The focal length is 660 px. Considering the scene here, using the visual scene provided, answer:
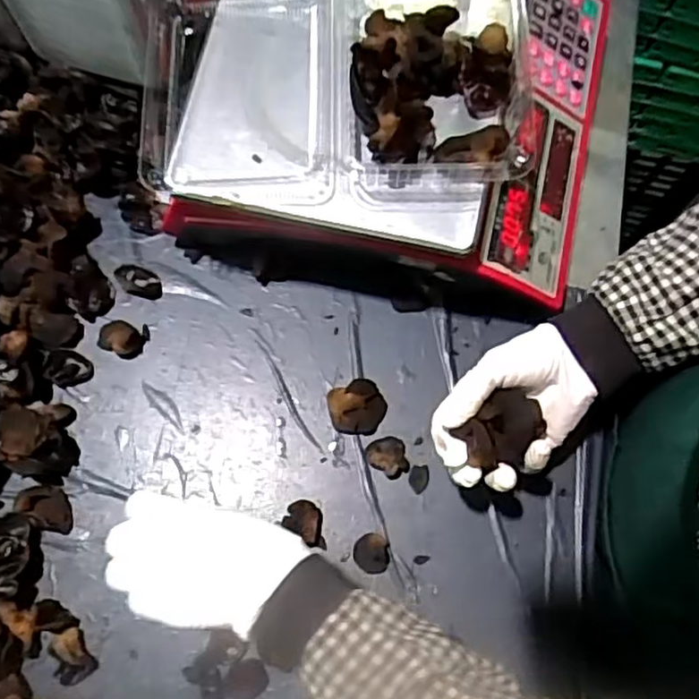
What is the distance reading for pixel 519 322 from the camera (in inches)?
22.07

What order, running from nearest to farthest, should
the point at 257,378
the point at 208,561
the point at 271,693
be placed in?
1. the point at 208,561
2. the point at 271,693
3. the point at 257,378

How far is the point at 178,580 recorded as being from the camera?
1.343 ft

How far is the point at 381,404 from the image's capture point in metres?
0.534

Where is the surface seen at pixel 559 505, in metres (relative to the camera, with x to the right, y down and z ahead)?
(0.167, 0.125, 0.516)

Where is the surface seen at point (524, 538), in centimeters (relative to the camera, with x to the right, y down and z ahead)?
(13.8, 14.9, 50.8)

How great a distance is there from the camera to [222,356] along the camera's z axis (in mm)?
552

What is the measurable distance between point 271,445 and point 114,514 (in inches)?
5.26

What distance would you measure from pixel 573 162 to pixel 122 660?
53.0 centimetres

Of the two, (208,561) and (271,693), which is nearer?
(208,561)

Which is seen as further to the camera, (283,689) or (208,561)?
(283,689)

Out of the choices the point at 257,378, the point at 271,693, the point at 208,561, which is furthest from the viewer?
the point at 257,378

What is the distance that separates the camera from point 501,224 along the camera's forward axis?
517 mm

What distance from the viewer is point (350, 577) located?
49.4 centimetres

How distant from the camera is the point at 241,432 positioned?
0.532 meters

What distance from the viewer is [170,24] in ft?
1.751

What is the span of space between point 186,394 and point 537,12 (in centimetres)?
42.4

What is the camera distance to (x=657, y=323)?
1.415ft

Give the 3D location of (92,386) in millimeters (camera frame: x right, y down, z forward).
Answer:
(-211, 32, 548)

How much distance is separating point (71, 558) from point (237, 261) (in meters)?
0.274

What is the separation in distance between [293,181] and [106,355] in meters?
0.217

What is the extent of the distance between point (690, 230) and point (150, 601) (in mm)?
427

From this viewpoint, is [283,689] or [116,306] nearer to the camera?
[283,689]
